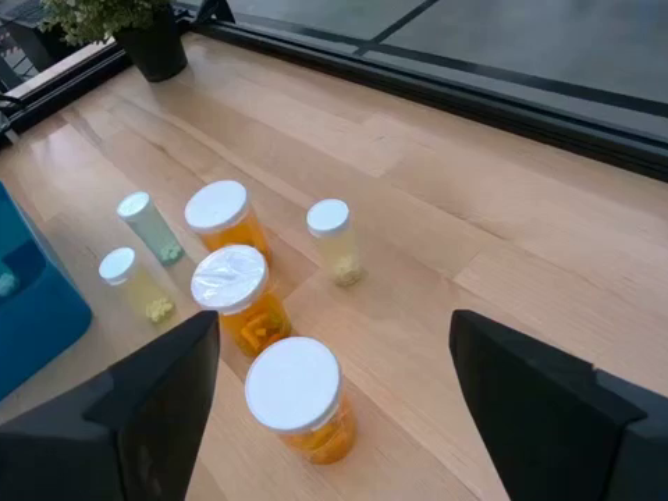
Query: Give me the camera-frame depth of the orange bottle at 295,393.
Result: Its depth is about 21.2 centimeters.
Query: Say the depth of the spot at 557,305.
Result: Roughly 29.0 centimeters.
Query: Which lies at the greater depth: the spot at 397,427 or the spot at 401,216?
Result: The spot at 401,216 is further.
